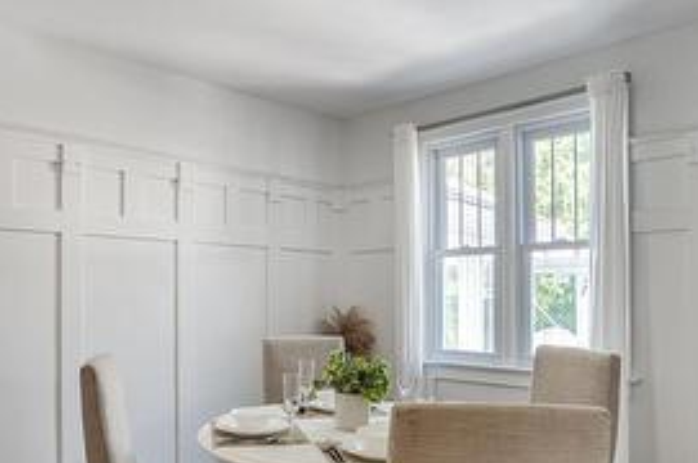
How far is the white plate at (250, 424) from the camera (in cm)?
218.6
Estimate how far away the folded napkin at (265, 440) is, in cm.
209.2
